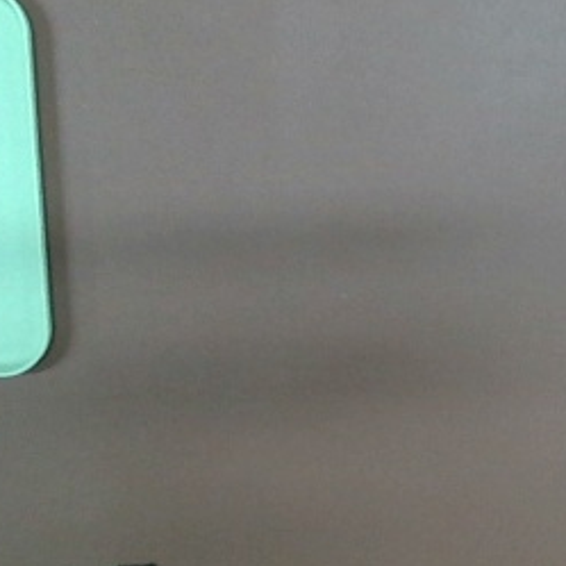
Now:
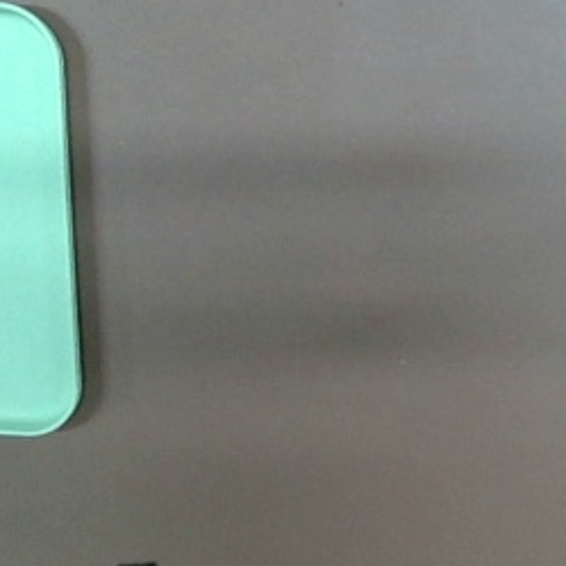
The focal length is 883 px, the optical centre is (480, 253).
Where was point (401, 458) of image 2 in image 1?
[344, 392]
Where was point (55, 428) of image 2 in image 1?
[24, 370]
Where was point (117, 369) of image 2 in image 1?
[80, 318]
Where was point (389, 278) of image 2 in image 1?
[331, 226]
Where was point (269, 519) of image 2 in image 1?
[223, 455]
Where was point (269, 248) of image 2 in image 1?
[221, 202]
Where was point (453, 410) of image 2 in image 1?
[391, 346]
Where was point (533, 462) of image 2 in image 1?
[464, 392]
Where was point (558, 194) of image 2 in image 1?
[479, 146]
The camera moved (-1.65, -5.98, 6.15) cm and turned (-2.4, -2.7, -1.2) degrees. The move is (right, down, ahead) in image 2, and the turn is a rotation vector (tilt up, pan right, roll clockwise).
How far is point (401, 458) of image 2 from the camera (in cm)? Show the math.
Match in image 1: (344, 392)
Lens distortion: small
With the camera's turn undone = (344, 392) rotated by (2.4, 2.7, 1.2) degrees = (385, 351)
Disparity in y = 351 − 458 = -107 px
Pixels from centre = 351 − 253 = 98 px
Depth = (focal length × move down − pixels from centre × move ahead) ÷ disparity = (883 × (-5.98) − 98 × 6.15) ÷ (-107) = (-5280.34 − 602.7) ÷ (-107) = -5883.04 ÷ (-107) = 55.0 cm
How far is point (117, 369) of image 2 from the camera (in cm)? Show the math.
Match in image 1: (80, 318)
Lens distortion: small
With the camera's turn undone = (80, 318) rotated by (2.4, 2.7, 1.2) degrees = (129, 272)
Disparity in y = 272 − 369 = -97 px
Pixels from centre = 272 − 253 = 19 px
Depth = (focal length × move down − pixels from centre × move ahead) ÷ disparity = (883 × (-5.98) − 19 × 6.15) ÷ (-97) = (-5280.34 − 116.85) ÷ (-97) = -5397.19 ÷ (-97) = 55.6 cm
